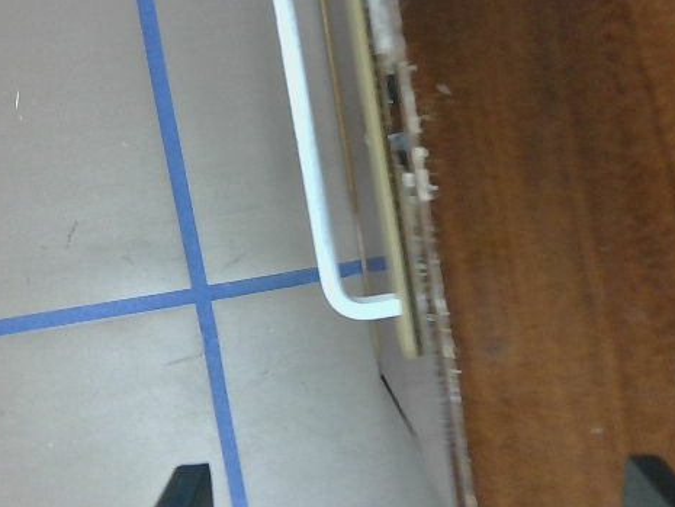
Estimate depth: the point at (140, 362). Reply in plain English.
Along the camera's viewing axis, the point at (140, 362) is 435 millimeters out.
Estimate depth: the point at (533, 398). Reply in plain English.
Along the camera's viewing axis, the point at (533, 398) is 244 millimeters out.
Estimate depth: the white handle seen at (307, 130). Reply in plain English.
Along the camera's viewing axis, the white handle seen at (307, 130) is 287 millimeters out.
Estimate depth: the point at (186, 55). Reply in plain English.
Along the camera's viewing axis, the point at (186, 55) is 410 millimeters out.
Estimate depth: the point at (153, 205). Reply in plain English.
Along the camera's viewing axis, the point at (153, 205) is 421 millimeters out.
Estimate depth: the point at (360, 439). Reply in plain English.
Along the camera's viewing axis, the point at (360, 439) is 461 millimeters out.
